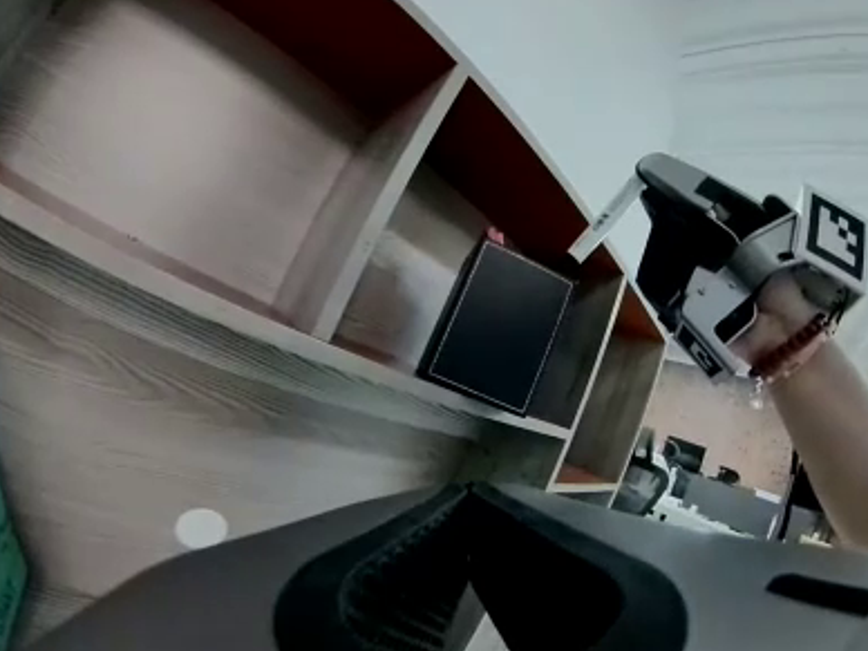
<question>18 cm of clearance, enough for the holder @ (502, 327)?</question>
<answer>Yes.</answer>
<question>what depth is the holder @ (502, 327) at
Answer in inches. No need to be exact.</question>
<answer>10</answer>
